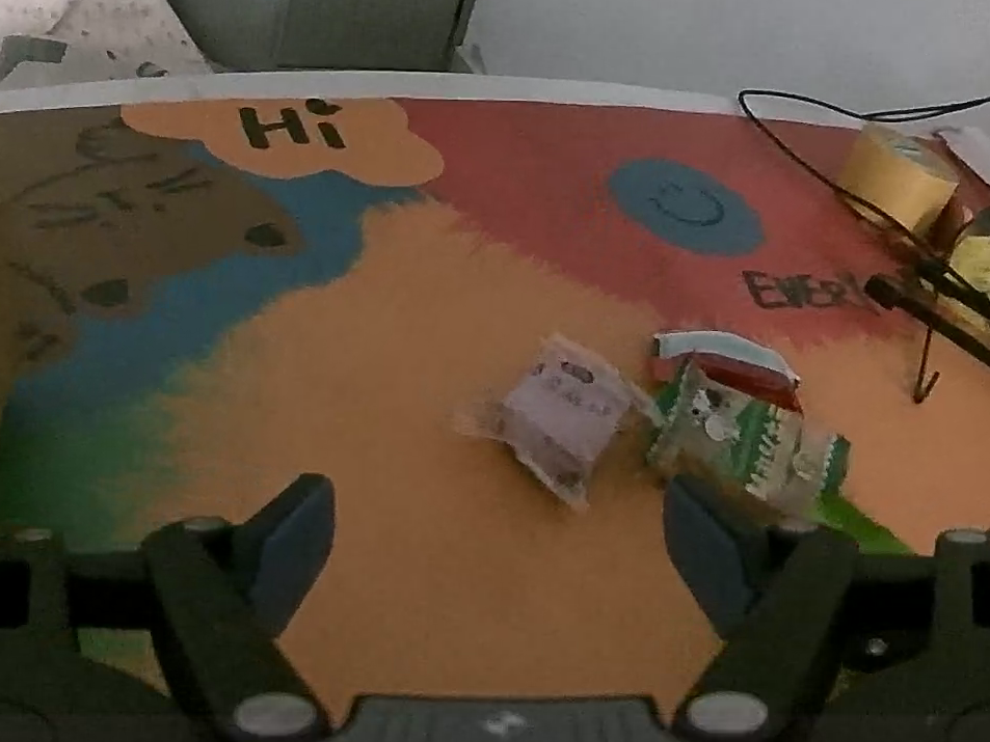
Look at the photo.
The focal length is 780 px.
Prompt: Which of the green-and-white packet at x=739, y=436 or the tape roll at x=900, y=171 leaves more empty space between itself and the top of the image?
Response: the green-and-white packet

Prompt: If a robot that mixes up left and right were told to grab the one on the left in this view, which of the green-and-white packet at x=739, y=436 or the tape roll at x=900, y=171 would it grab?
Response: the tape roll

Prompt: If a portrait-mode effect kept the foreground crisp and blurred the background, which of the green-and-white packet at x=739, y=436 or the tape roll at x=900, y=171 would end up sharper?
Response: the green-and-white packet

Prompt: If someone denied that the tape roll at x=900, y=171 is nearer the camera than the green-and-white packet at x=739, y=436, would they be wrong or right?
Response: right

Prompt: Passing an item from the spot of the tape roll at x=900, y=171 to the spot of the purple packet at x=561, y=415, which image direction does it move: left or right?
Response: left

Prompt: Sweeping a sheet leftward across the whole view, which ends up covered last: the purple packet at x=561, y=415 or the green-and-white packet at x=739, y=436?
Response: the purple packet

